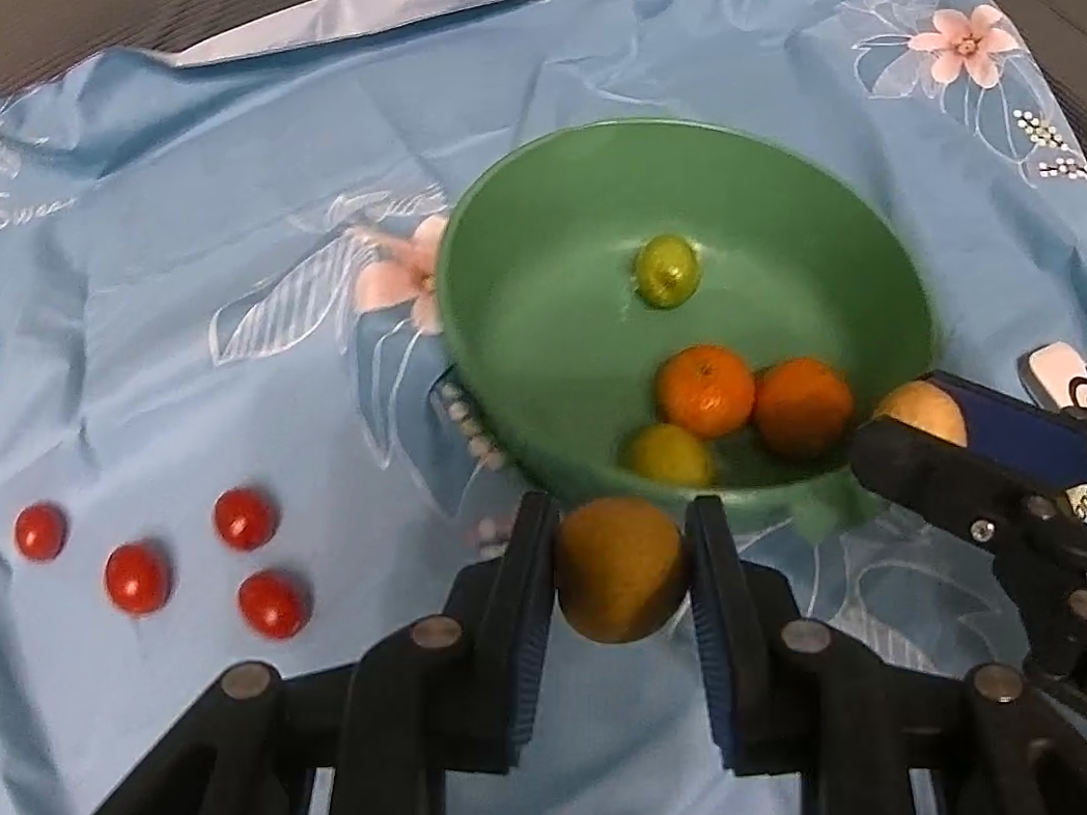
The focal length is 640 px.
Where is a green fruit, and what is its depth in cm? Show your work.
Location: (667, 271)
Edges: (662, 235), (673, 308)
Span in pixels = √((673 − 662)² + (308 − 235)²) = 74 px
Actual span ≈ 3.7 cm
Depth = focal length × actual span / span in pixels = 640 × 3.7 / 74 = 32.0 cm
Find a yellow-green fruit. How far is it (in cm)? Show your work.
Location: (667, 457)
Edges: (626, 443), (714, 468)
Span in pixels = √((714 − 626)² + (468 − 443)²) = 91 px
Actual span ≈ 3.7 cm
Depth = focal length × actual span / span in pixels = 640 × 3.7 / 91 = 26.0 cm
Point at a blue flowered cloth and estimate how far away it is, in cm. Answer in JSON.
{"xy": [214, 196], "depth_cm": 35.4}
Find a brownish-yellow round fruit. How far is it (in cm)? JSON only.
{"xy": [620, 580], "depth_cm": 10.1}
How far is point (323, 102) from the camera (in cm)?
42.4
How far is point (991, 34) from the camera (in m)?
0.50
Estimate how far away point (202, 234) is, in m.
0.33
